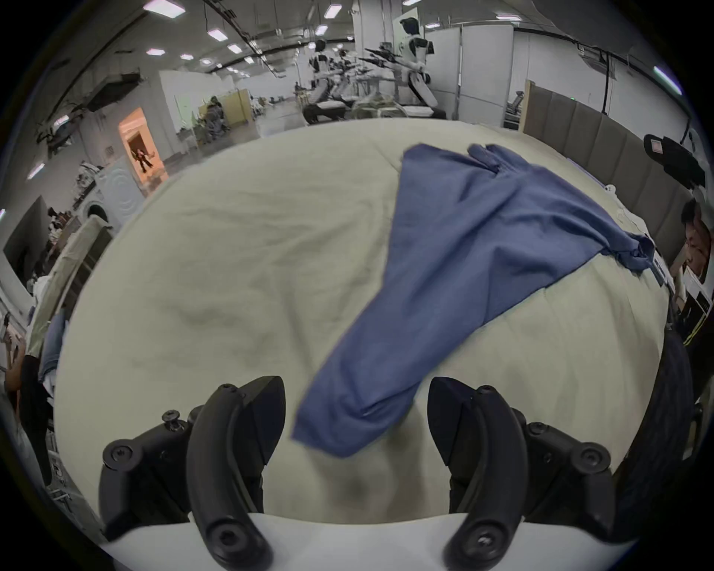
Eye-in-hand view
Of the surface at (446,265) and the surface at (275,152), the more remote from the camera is the surface at (275,152).
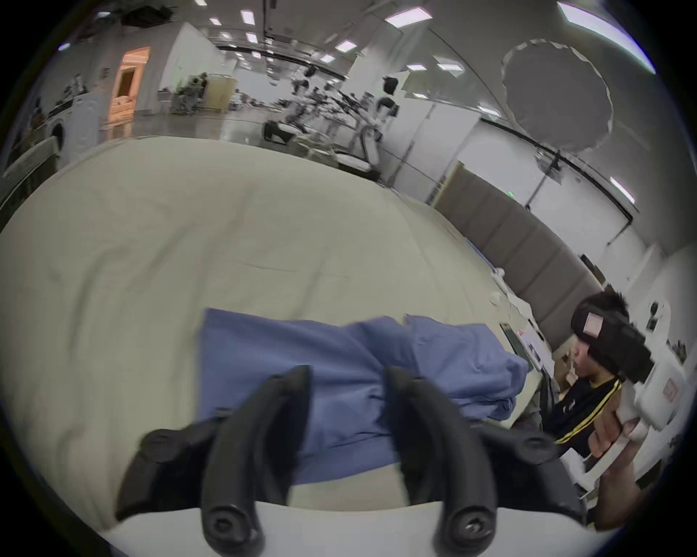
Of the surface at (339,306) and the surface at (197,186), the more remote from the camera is the surface at (197,186).
